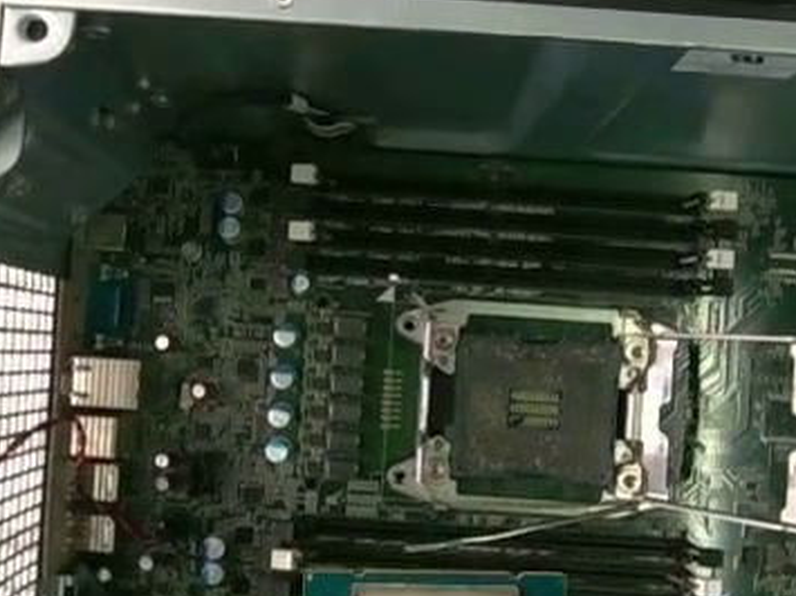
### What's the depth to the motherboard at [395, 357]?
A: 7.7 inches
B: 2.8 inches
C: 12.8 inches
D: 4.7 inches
C

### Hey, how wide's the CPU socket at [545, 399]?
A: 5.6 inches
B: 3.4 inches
B

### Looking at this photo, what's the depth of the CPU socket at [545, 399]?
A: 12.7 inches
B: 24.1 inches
A

